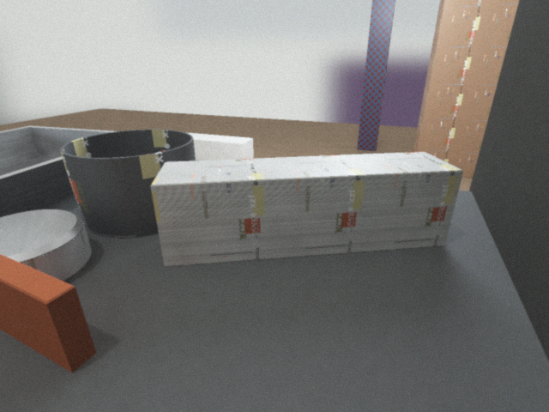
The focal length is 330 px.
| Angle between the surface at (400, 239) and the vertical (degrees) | 0 |
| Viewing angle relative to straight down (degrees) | 65 |
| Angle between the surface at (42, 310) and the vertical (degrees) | 0 |
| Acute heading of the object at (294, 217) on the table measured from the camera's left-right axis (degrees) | 7 |
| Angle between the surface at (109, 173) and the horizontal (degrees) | 89 |
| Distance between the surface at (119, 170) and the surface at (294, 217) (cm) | 15 |
